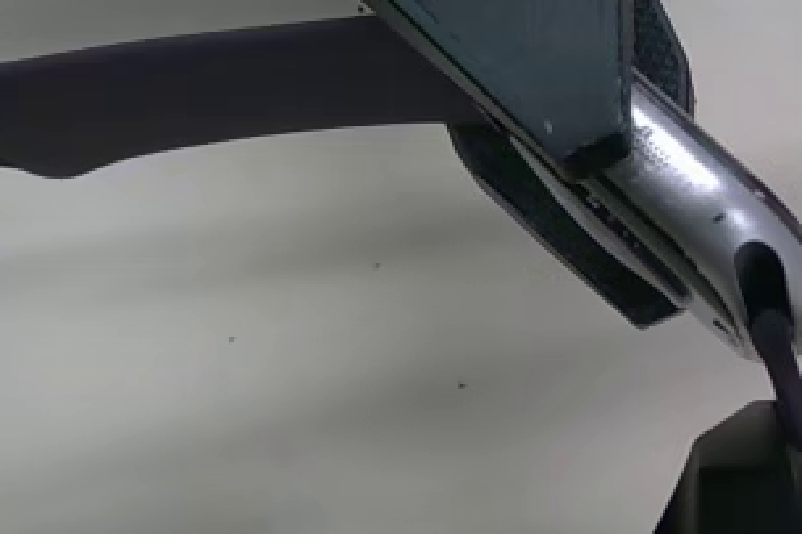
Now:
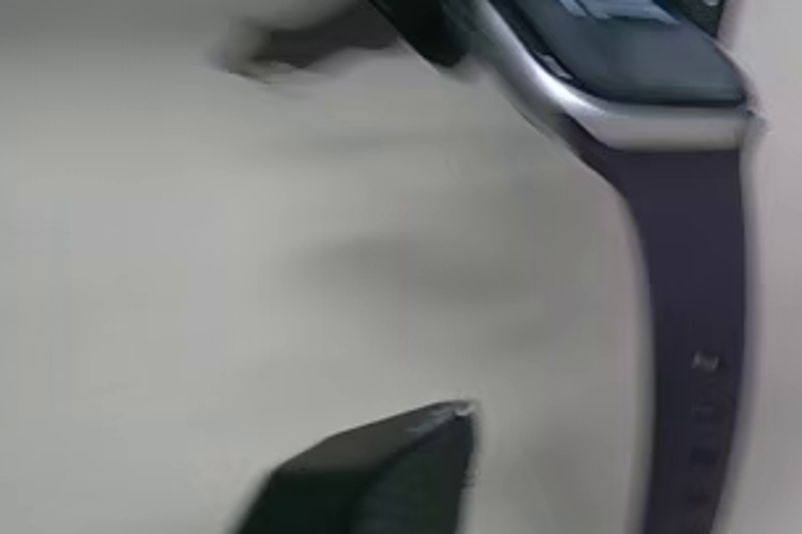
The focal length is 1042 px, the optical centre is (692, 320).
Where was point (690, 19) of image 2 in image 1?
moved
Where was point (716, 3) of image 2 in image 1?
moved
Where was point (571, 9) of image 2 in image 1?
moved
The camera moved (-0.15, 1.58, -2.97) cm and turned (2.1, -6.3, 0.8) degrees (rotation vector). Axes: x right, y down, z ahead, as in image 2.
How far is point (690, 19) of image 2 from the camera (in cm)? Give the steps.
In image 1: it moved, so can't triangulate
Estimated depth ≈ 13.1 cm
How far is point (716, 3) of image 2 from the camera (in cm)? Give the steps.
In image 1: it moved, so can't triangulate
Estimated depth ≈ 13.9 cm
